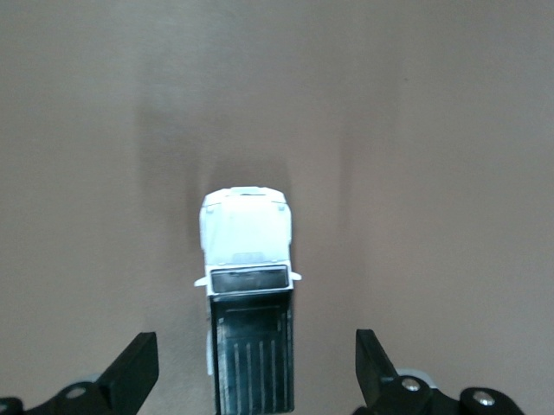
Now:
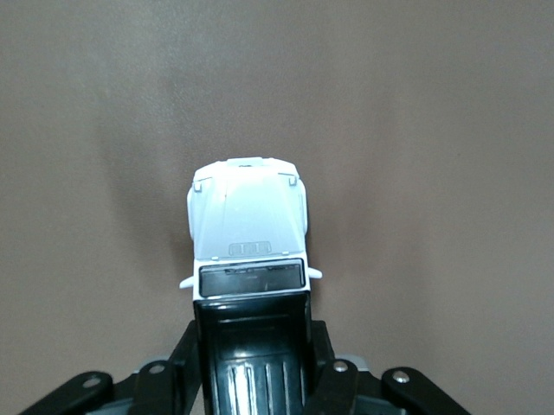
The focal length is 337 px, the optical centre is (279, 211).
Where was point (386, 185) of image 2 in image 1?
[378, 223]
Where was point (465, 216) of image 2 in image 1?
[432, 255]
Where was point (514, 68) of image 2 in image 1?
[485, 151]
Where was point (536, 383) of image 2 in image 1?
[461, 387]
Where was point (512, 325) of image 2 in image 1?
[452, 342]
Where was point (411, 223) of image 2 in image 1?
[392, 255]
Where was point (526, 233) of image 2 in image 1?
[474, 274]
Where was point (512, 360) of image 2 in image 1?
[448, 368]
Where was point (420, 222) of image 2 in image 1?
[398, 255]
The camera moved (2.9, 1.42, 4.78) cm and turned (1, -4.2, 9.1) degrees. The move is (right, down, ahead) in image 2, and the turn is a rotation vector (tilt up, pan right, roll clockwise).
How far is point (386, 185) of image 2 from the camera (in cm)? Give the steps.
Match in image 1: (378, 223)
Lens distortion: small
Corrected for the turn = (378, 223) rotated by (-1, 4.2, -9.1) degrees = (407, 211)
Shift in y = 211 - 185 = 26 px
Pixels from centre = 211 - 211 = 0 px
Depth = (focal length · move down - pixels from centre · move ahead) / shift = (337 · 1.42 - 0 · 4.78) / 26 = (478.54 - 0) / 26 = 478.54 / 26 = 18.4 cm
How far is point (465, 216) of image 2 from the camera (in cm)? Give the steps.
Match in image 1: (432, 255)
Lens distortion: small
Corrected for the turn = (432, 255) rotated by (-1, 4.2, -9.1) degrees = (469, 235)
Shift in y = 235 - 216 = 19 px
Pixels from centre = 235 - 211 = 24 px
Depth = (focal length · move down - pixels from centre · move ahead) / shift = (337 · 1.42 - 24 · 4.78) / 19 = (478.54 - 114.72) / 19 = 363.82 / 19 = 19.1 cm
